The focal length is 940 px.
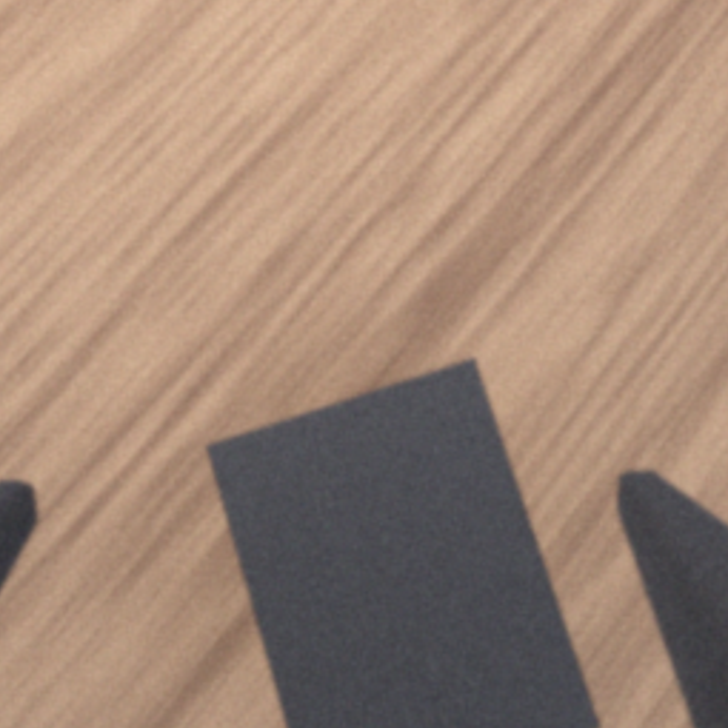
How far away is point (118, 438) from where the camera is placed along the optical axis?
0.268m

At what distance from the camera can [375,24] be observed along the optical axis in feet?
0.931

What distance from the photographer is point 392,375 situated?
27.3 centimetres

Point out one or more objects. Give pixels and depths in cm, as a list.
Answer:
- block (401,595): 18.5 cm

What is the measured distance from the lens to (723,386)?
0.278 m

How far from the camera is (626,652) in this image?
0.270 metres

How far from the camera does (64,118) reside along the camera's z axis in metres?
0.276
